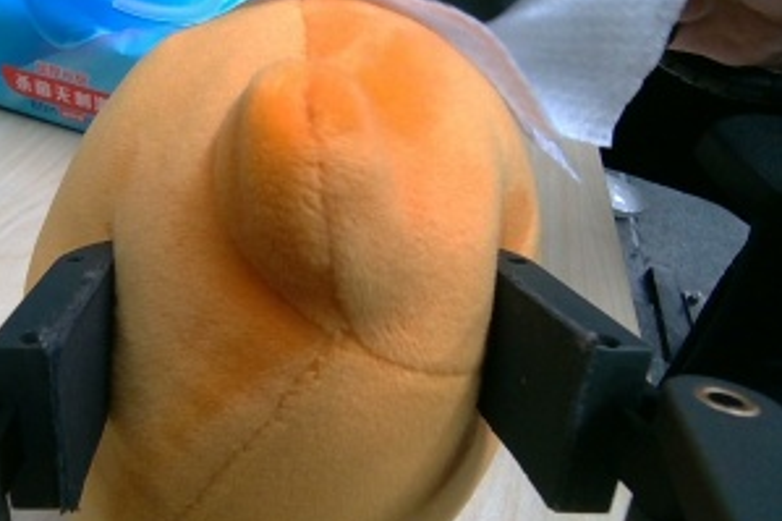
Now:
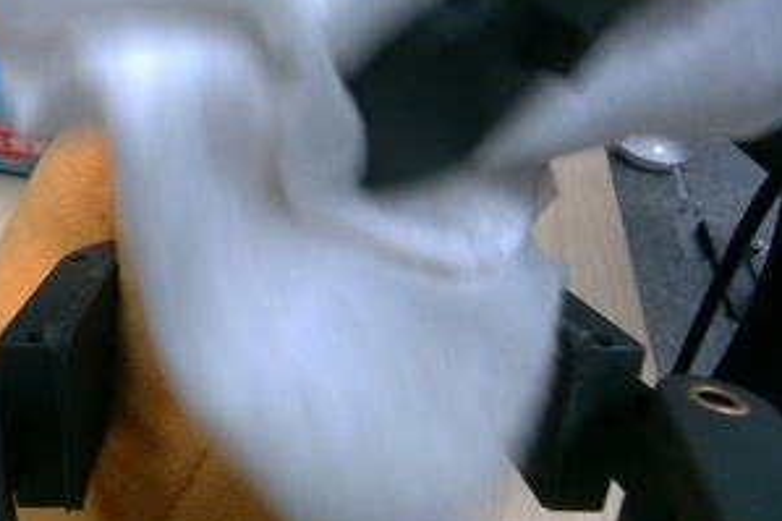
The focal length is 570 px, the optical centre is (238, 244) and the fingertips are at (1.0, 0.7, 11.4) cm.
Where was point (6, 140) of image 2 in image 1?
[72, 93]
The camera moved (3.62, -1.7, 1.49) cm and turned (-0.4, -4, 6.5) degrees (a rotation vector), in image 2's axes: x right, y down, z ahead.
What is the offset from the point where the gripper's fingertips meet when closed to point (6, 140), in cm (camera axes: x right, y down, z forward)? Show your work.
Match in image 1: (72, 93)
Lens distortion: small
Without the rotation = (72, 93) rotated by (0.4, 4, -6.5) degrees = (98, 109)
Shift in x = 98 − 6 = 92 px
Pixels from centre = 98 − 238 = -140 px
Depth = (focal length × move right − pixels from centre × move ahead) ÷ shift = (570 × 3.62 − (-140) × 1.49) ÷ 92 = (2063.4 − (-208.6)) ÷ 92 = 2272 ÷ 92 = 24.7 cm
Right of the camera = (x − centre x) × depth ÷ focal length = (6 − 238) × 24.7 ÷ 570 = -10.1 cm
Down from the camera = (y − centre y) × depth ÷ focal length = (140 − 244) × 24.7 ÷ 570 = -4.5 cm
From the fingertips = (right, down, depth) − fingertips = (-10.1, -4.5, 24.7) − (1.0, 0.7, 11.4) = (-11.1, -5.2, 13.3) cm
Between the fingers? no
